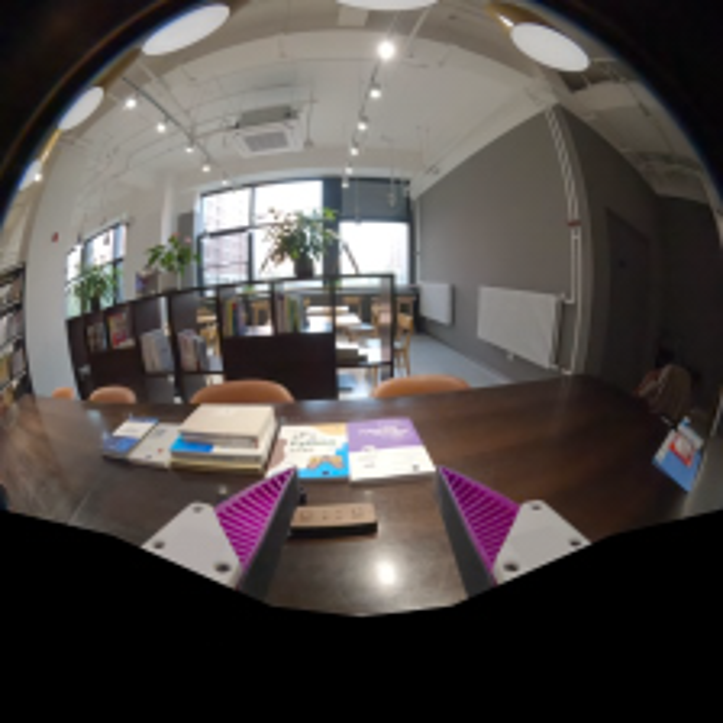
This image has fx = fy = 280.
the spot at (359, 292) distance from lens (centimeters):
574.3
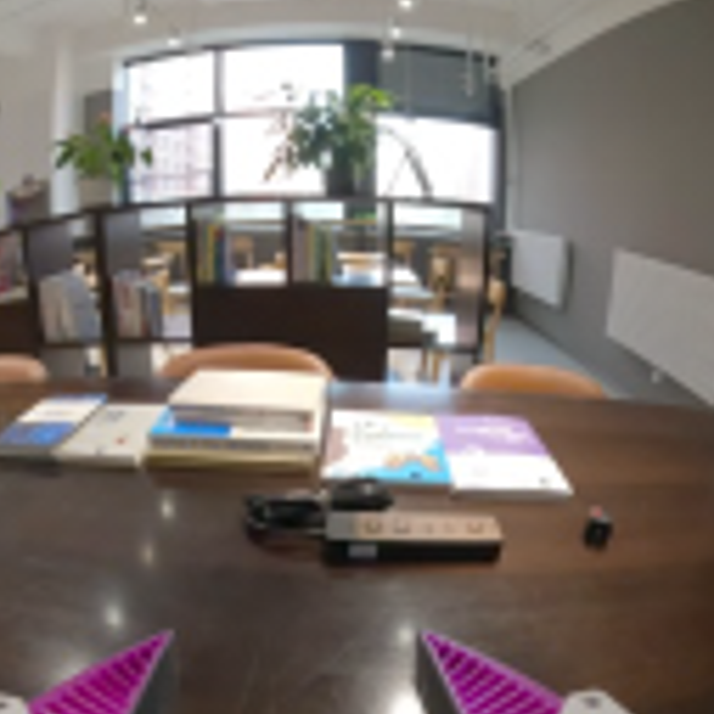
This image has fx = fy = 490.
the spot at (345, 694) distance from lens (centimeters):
35.5
